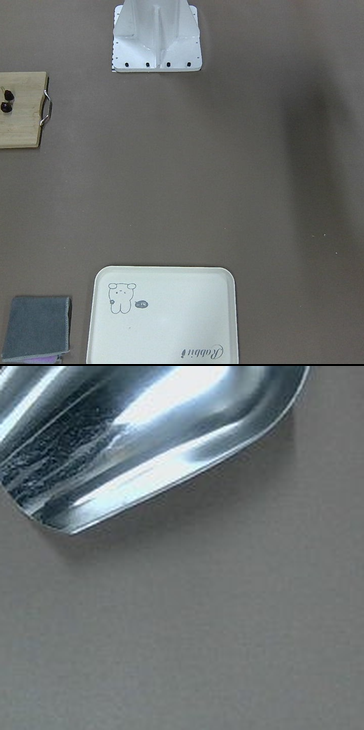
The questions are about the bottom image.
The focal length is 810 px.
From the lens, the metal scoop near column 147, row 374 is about 34 centimeters away.
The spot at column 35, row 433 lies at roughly 34 centimeters from the camera.
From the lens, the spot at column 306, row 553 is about 37 centimeters away.
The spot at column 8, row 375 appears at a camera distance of 34 centimeters.
